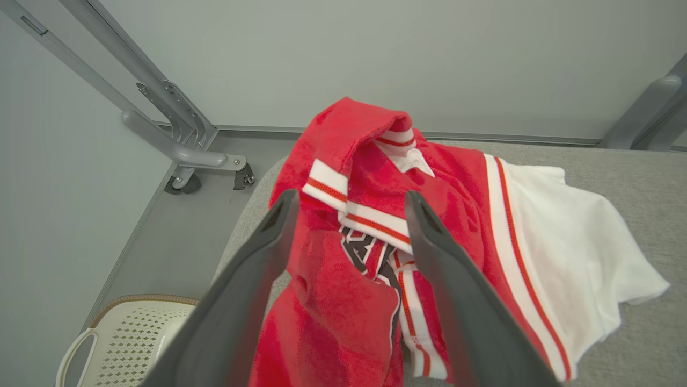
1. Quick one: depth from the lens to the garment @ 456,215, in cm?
16.1 cm
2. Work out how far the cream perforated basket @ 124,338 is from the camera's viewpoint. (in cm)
48.4 cm
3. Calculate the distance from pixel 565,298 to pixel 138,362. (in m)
0.709 m
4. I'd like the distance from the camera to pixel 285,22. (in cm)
43.1 cm
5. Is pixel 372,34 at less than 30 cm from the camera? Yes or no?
no
